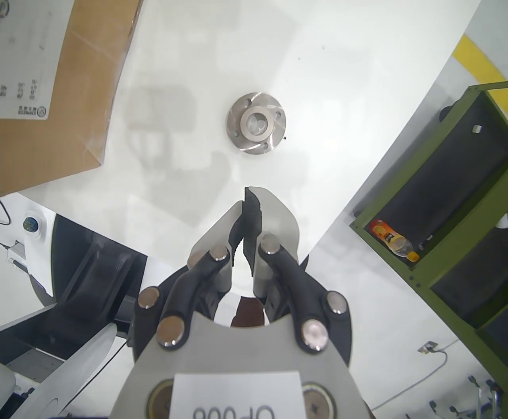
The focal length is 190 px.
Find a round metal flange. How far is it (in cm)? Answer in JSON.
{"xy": [256, 118], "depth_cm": 18.4}
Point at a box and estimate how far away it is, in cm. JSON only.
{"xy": [46, 143], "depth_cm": 13.4}
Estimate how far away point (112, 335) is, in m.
0.603
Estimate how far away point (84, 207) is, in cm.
23.1
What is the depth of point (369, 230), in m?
0.732
